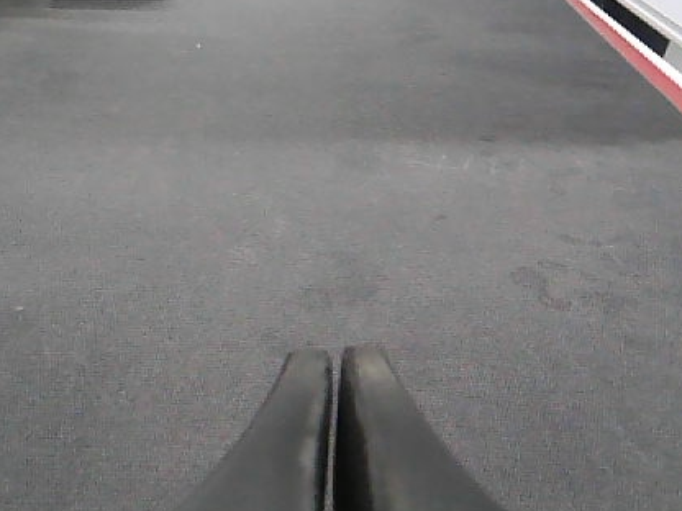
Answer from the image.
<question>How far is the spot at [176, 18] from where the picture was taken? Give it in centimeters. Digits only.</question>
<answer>95.5</answer>
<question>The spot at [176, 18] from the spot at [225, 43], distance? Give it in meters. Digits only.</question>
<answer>0.121</answer>
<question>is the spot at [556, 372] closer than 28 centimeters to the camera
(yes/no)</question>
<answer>No.</answer>
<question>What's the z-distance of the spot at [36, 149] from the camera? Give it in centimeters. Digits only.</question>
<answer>60.2</answer>
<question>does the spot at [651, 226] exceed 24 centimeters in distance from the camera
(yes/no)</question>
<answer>Yes.</answer>
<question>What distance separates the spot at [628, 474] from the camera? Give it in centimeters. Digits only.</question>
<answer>33.7</answer>
